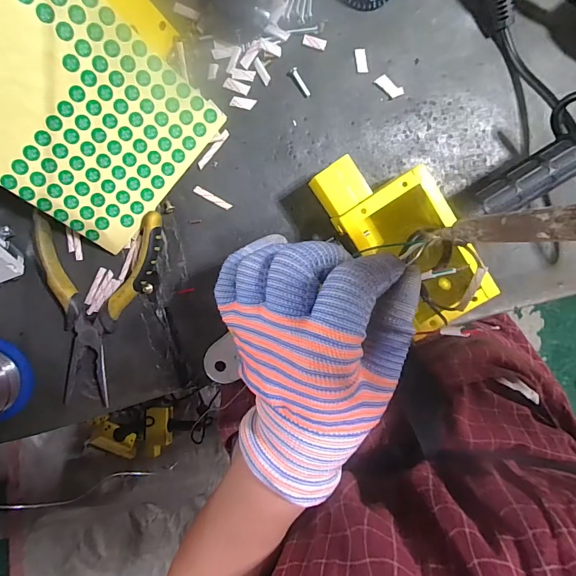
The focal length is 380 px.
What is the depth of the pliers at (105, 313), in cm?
28.3
